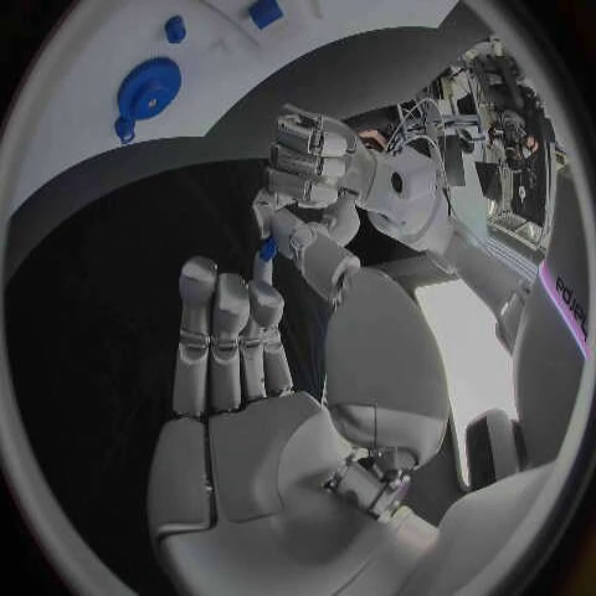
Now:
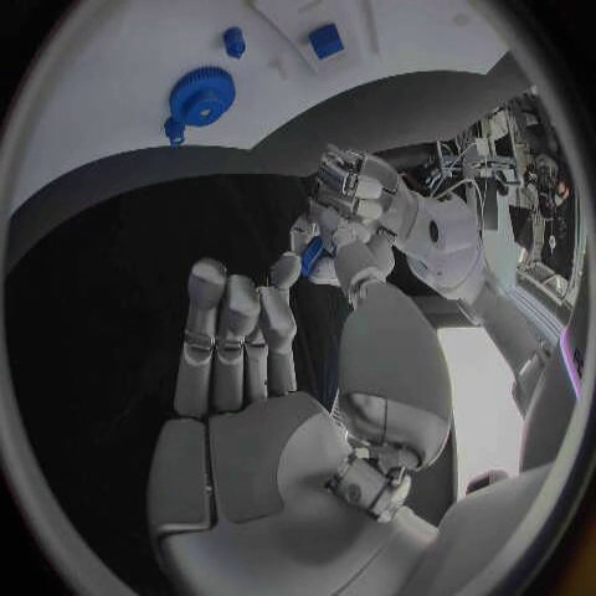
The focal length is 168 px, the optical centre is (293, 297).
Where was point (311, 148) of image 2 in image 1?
[267, 125]
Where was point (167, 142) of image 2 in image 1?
[118, 142]
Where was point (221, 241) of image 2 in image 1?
[188, 238]
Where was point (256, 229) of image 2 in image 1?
[222, 219]
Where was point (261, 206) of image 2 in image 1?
[225, 195]
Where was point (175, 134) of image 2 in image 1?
[126, 132]
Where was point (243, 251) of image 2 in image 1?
[212, 243]
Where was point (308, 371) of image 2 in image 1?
[294, 351]
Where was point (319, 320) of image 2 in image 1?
[298, 299]
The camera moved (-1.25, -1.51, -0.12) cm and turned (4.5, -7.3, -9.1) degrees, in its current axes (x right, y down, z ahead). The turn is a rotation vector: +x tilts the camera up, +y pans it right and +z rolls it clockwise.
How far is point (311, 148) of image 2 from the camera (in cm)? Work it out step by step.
Same point in image 1: (267, 125)
Lens distortion: too large to triangulate
Estimated depth ≈ 36.0 cm
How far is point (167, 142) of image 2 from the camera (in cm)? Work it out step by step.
Same point in image 1: (118, 142)
Lens distortion: too large to triangulate
Estimated depth ≈ 13.2 cm
